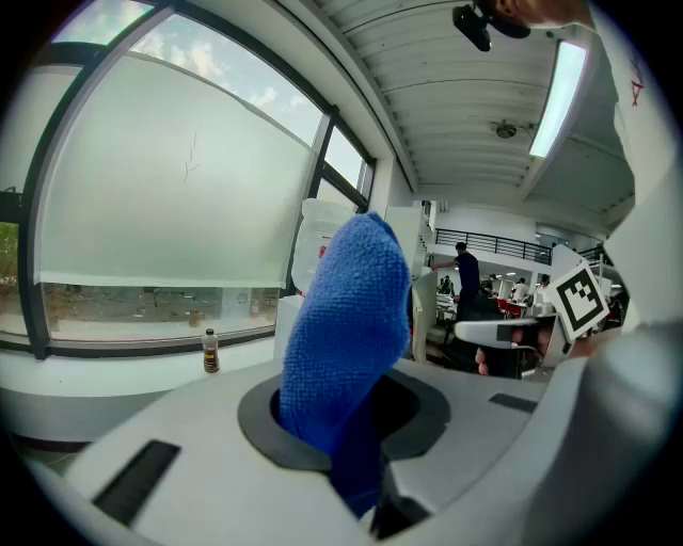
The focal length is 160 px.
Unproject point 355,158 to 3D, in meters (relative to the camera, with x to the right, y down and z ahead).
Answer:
(0.186, -1.448, 1.780)

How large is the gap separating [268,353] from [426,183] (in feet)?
11.279

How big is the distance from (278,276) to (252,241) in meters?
0.358

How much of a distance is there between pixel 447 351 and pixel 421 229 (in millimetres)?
1337

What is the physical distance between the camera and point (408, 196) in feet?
8.178

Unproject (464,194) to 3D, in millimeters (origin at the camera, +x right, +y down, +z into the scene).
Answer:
(2146, -1361, 2233)

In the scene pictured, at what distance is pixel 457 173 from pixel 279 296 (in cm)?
306.8

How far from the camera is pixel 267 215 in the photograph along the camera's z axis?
1.067 m

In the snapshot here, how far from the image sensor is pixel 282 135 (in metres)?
0.962

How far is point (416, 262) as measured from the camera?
5.750ft

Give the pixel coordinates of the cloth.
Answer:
[351,320]

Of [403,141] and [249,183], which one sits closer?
[249,183]

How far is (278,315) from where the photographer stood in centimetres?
76.5

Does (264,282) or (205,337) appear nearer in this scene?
(205,337)

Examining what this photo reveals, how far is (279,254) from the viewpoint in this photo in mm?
1225

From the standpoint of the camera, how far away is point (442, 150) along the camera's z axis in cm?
169.1

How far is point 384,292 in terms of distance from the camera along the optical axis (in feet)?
0.187

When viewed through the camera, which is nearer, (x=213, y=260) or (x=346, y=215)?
(x=346, y=215)
